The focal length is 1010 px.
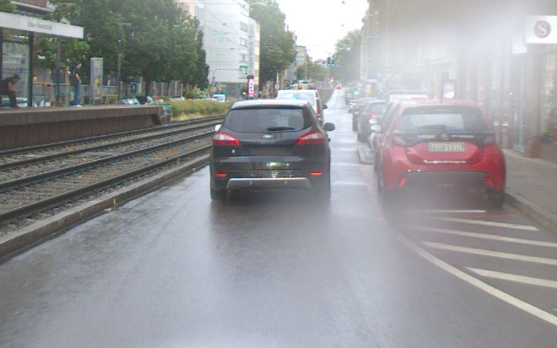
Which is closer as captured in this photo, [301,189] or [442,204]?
[301,189]

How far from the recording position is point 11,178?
824 inches

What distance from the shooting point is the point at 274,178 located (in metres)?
14.0

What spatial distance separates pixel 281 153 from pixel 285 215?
82 centimetres

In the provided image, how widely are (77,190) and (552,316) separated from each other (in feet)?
43.4

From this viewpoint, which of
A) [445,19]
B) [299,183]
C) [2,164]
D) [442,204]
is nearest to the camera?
[299,183]

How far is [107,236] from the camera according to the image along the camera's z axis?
11757 mm

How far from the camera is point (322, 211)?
1414 cm

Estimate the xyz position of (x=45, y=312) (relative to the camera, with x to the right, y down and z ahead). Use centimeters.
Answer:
(-171, 97, 770)

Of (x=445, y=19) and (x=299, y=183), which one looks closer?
(x=299, y=183)

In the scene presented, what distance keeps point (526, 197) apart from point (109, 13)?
65.6 m

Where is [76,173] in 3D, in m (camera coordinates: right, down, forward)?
(-4.34, -0.03, 22.20)

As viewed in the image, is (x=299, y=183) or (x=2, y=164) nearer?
(x=299, y=183)

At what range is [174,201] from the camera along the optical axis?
14240 mm

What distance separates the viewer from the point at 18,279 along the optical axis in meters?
9.19

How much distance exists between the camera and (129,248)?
35.6ft

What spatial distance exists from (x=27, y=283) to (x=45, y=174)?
13319 millimetres

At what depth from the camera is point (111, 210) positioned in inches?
562

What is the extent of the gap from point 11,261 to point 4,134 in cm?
2184

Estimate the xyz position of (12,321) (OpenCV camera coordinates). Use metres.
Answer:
(-1.87, 0.99, 7.40)

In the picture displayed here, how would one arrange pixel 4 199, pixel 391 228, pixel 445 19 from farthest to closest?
pixel 445 19
pixel 4 199
pixel 391 228

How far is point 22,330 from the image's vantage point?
7118 millimetres

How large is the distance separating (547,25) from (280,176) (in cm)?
1000
